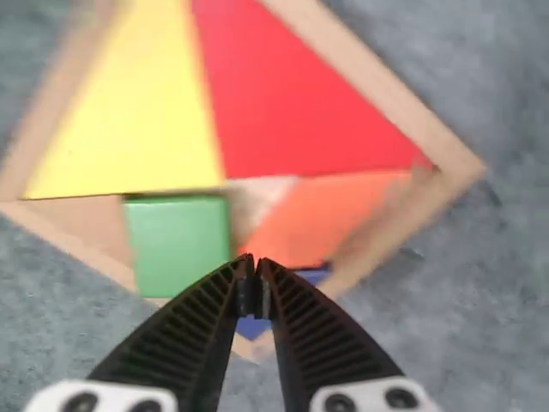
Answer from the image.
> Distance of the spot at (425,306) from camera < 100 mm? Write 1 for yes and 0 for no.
0
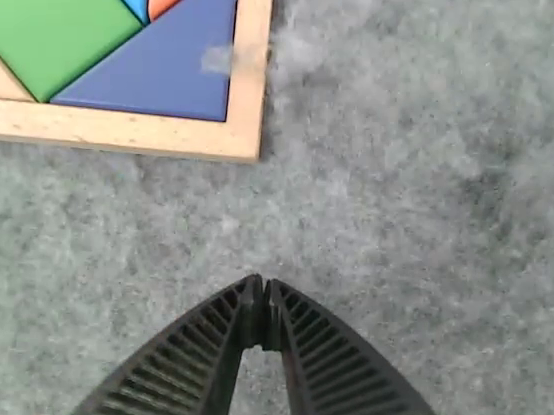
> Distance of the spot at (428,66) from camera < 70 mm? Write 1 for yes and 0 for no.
0
